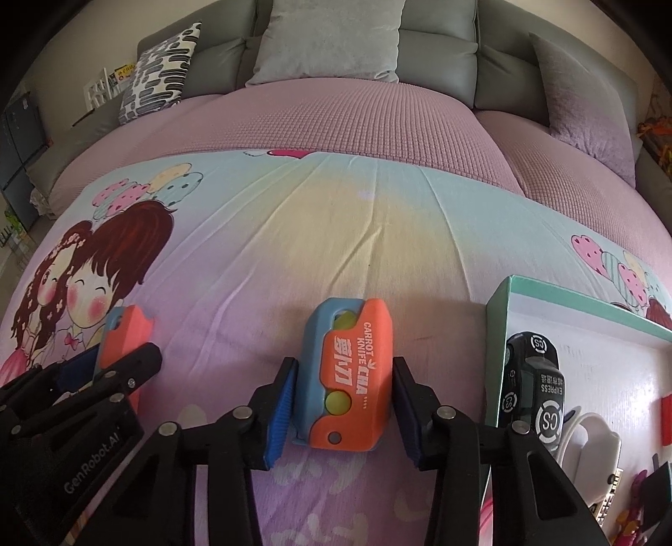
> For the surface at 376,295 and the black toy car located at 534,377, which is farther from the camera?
The surface at 376,295
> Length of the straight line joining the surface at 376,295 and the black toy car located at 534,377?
0.093 m
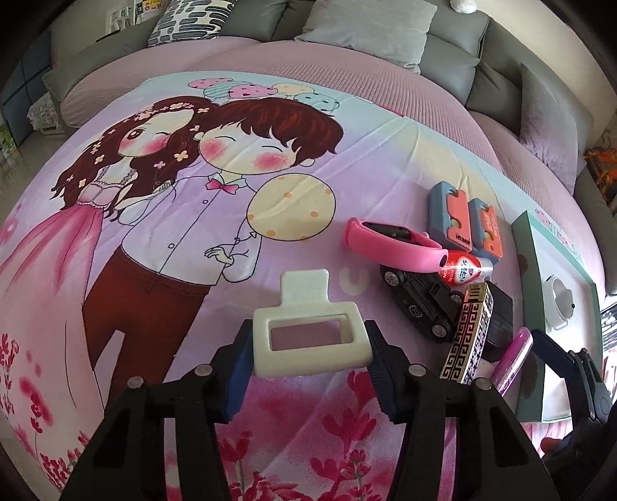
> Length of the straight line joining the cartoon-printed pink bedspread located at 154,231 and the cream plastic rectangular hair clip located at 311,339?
0.126 m
